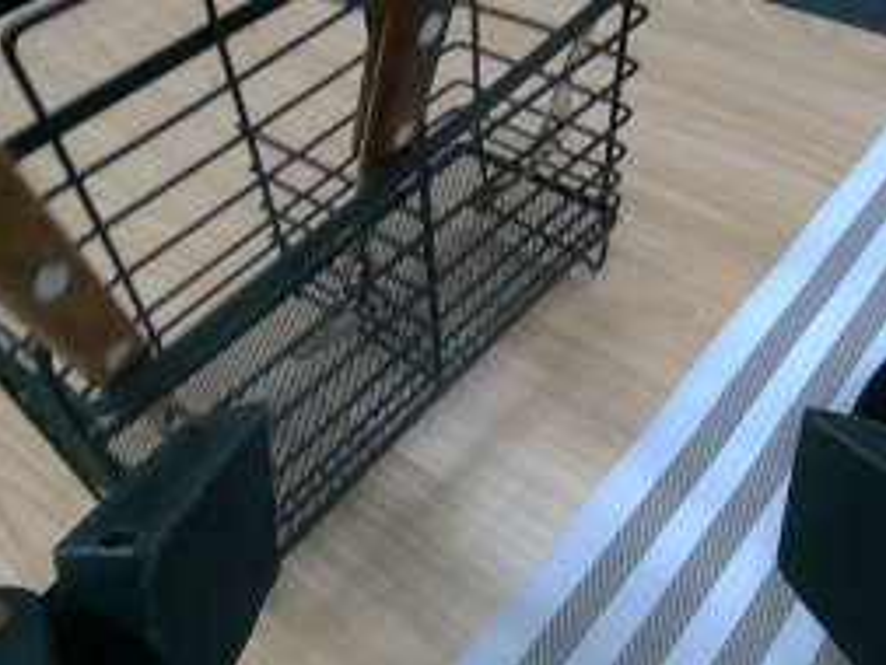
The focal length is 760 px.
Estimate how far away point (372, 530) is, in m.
0.259
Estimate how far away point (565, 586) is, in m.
0.243
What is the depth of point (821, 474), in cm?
9.2
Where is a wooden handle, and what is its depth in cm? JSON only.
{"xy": [407, 75], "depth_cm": 15.1}
